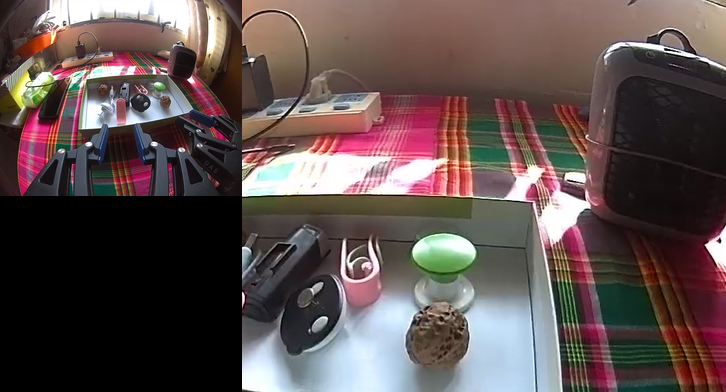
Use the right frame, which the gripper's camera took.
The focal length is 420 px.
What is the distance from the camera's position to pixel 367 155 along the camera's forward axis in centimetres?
38.5

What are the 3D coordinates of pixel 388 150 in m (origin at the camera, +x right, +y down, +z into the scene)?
(-0.090, -0.046, 0.399)

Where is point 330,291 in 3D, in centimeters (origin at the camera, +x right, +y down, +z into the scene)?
(-7.5, 4.6, 19.1)

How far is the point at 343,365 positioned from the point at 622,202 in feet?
0.693

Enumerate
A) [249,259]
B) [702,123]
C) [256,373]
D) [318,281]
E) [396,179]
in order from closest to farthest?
[256,373], [318,281], [249,259], [702,123], [396,179]

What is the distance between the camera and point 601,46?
0.556 meters

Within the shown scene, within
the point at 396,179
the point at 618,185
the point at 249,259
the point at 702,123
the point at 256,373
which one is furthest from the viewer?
the point at 396,179

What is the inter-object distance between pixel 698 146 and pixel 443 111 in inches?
12.61

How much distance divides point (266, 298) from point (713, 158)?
287 millimetres

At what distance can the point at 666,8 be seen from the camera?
522 mm

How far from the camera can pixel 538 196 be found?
1.096 ft

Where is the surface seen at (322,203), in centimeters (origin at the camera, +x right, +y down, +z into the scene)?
(-10.1, 0.3, 25.4)

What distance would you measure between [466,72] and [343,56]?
17.4cm

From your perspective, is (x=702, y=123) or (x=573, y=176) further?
(x=573, y=176)

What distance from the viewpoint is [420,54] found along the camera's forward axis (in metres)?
0.569

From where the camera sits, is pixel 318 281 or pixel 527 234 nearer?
pixel 318 281

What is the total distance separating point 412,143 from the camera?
415 mm

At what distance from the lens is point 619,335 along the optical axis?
0.215 meters

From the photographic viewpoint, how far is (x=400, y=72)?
0.578m

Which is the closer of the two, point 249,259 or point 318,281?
point 318,281

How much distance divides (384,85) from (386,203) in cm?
38.0

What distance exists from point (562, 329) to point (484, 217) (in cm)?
8.2

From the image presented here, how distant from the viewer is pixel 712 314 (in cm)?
23.7
